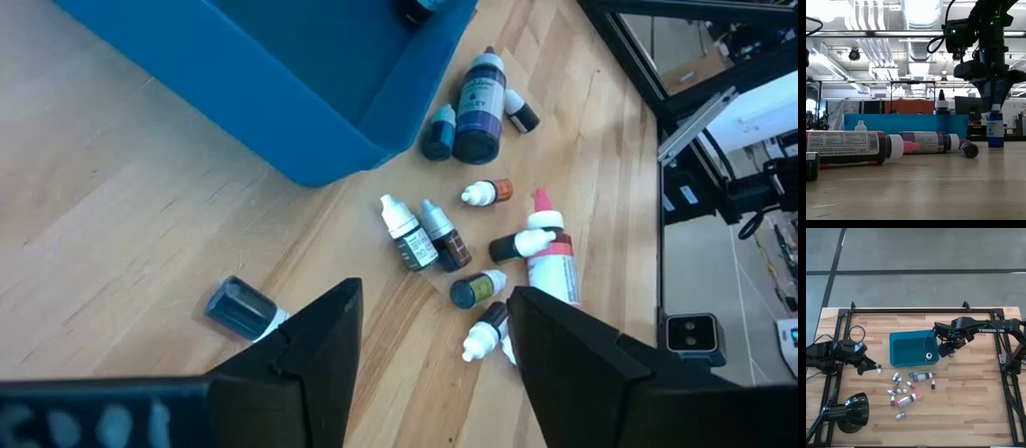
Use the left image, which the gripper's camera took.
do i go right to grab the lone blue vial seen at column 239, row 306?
No.
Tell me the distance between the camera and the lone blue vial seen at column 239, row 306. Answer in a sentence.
The distance from the camera to the lone blue vial seen at column 239, row 306 is 6.6 inches.
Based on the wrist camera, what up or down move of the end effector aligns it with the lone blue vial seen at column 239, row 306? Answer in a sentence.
From the hand camera's perspective, the lone blue vial seen at column 239, row 306 is offset from the gripper centerline by 1.3 inches down.
